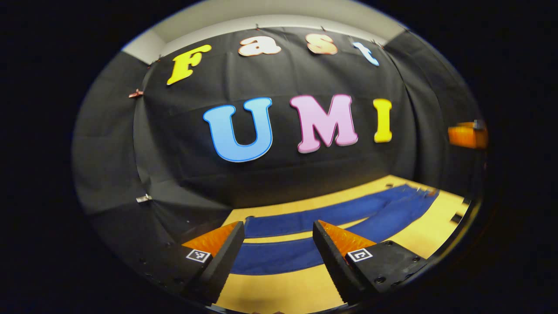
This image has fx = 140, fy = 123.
The spot at x=383, y=104 is at a depth of 649 millimetres.
In the comparison between the spot at x=324, y=230 and the spot at x=221, y=64, the closer to the camera is the spot at x=324, y=230.
The distance separating the spot at x=213, y=244 and the spot at x=221, y=64 is roughly 822 millimetres.
As the crow flies, the spot at x=304, y=247 to the spot at x=343, y=78 is 928 millimetres.
The distance from the camera to the spot at x=343, y=78 is 596 millimetres.
The spot at x=372, y=117 has a depth from the camera of 659 millimetres.
Depth-wise, of the spot at x=213, y=244 and the spot at x=304, y=247, the nearer is the spot at x=213, y=244.
The real-world distance between the spot at x=383, y=104 and the spot at x=372, y=117 is approximately 184 millimetres.
